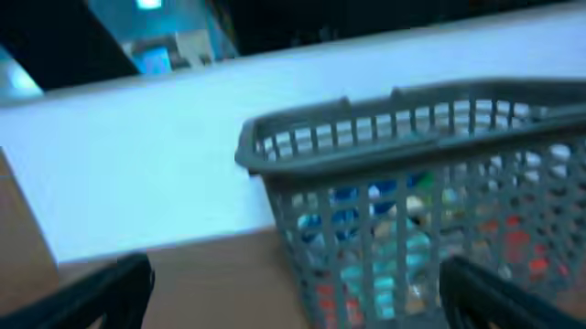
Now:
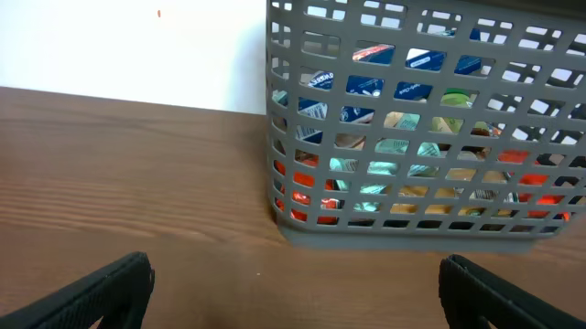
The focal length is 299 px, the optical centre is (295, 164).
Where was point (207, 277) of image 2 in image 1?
out of view
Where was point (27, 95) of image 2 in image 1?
[94, 262]
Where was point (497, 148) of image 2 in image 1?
[469, 242]
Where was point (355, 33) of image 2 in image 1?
[328, 209]
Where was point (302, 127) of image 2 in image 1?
[313, 267]
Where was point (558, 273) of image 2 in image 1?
out of view
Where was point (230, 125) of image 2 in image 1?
[259, 245]
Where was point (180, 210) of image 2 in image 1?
out of view
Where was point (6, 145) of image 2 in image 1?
hidden
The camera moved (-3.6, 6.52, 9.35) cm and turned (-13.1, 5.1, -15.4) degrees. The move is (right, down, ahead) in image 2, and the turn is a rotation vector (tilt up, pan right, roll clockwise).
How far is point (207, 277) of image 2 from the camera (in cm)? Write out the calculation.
In image 1: out of view, so can't triangulate
Estimated depth: about 27.7 cm
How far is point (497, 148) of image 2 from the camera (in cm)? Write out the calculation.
In image 1: (469, 242)
Lens distortion: small
With the camera's turn undone = (469, 242) rotated by (13.1, -5.1, 15.4) degrees = (413, 207)
Disparity in x = 413 - 497 = -84 px
Pixels from centre = 413 - 295 = 118 px
Depth = (focal length * move right - pixels from centre * move ahead) / disparity = (299 * (-3.6) - 118 * 9.35) / (-84) = (-1076.4 - 1103.3) / (-84) = -2179.7 / (-84) = 25.9 cm
